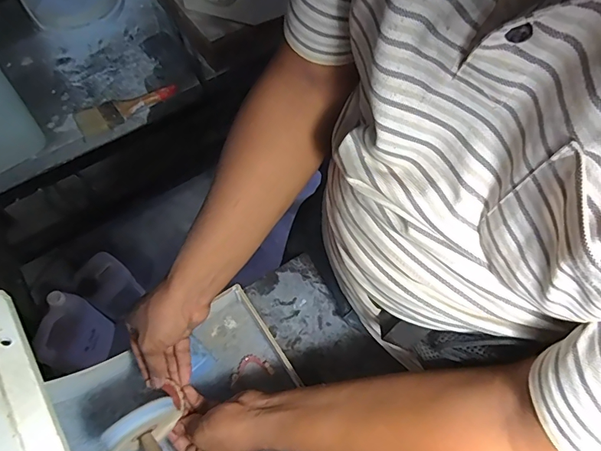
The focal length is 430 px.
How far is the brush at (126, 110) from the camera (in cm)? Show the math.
Opposite edges: (76, 124), (177, 91)
Real size parallel to the image plane ≈ 20.6 cm
Size in pixels = √((177 − 76)² + (124 − 91)²) = 106 px
Distance = focal length × real size / size in pixels = 430 × 20.6 / 106 = 83.6 cm
